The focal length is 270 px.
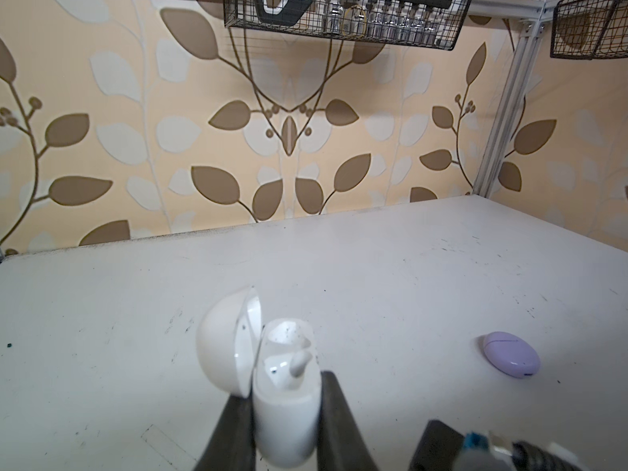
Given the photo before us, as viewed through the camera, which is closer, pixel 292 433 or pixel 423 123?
pixel 292 433

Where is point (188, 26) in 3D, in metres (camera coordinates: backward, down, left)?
(-0.441, -0.338, 0.218)

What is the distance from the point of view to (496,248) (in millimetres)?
557

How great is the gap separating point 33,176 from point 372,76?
697 mm

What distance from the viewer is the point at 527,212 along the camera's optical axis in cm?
78.1

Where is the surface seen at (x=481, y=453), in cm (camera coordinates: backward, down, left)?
(-10.4, 7.3, -6.0)

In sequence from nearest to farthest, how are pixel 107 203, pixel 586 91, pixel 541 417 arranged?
pixel 541 417 < pixel 107 203 < pixel 586 91

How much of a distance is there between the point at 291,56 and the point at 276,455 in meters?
0.594

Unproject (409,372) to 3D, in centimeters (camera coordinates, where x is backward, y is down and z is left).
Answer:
(-30.3, 13.8, -10.1)

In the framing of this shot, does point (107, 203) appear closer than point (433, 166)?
Yes

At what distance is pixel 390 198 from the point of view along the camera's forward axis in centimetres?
76.4

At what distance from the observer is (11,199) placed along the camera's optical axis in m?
0.438

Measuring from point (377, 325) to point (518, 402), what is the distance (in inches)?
5.75

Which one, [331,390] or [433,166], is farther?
[433,166]

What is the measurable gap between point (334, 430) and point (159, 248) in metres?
0.521

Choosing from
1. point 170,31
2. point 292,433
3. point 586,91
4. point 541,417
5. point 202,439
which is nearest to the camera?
point 292,433

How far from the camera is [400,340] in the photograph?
340 millimetres

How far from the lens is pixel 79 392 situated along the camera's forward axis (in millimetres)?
248

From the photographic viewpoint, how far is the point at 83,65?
407 mm

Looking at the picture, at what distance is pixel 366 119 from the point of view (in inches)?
25.25

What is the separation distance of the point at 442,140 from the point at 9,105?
910mm

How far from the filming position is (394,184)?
0.748 meters

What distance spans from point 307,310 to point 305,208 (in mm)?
344
